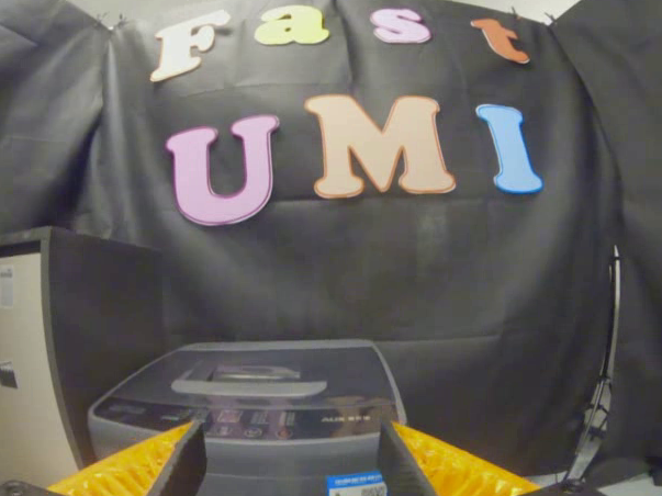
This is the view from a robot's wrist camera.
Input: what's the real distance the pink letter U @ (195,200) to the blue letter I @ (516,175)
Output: 796 mm
